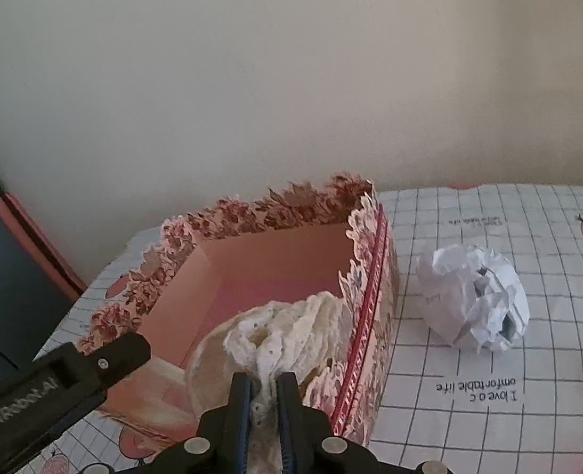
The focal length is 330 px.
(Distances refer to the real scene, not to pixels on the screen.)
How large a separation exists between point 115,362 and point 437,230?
353 millimetres

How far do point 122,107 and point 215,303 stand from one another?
507 mm

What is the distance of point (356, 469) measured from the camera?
0.06 meters

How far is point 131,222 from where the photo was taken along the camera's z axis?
855mm

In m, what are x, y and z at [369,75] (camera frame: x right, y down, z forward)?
(0.117, -0.239, 0.434)

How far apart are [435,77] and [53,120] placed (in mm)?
907

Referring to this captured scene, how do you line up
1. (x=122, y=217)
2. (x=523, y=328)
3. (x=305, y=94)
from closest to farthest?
(x=523, y=328)
(x=305, y=94)
(x=122, y=217)

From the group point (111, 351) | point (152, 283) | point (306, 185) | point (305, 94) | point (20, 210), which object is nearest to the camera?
point (111, 351)

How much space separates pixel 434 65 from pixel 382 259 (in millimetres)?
325

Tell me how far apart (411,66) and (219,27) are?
0.977 ft

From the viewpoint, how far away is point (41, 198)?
975 mm

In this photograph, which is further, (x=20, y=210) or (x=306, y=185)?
(x=20, y=210)

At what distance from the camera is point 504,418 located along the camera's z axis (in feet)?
0.57

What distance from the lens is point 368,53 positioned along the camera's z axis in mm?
412

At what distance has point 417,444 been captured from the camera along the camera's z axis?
0.609 ft

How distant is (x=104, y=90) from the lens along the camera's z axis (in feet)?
1.95

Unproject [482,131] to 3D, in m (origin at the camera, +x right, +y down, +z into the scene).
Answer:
(0.283, -0.167, 0.414)

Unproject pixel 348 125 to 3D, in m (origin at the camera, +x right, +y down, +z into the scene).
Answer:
(0.091, -0.177, 0.496)

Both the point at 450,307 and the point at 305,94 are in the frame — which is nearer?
the point at 450,307

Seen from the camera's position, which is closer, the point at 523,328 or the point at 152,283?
the point at 523,328

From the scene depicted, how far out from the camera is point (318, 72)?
1.501 feet

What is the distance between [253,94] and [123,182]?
17.62 inches

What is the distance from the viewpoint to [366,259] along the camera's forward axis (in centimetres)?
21.7
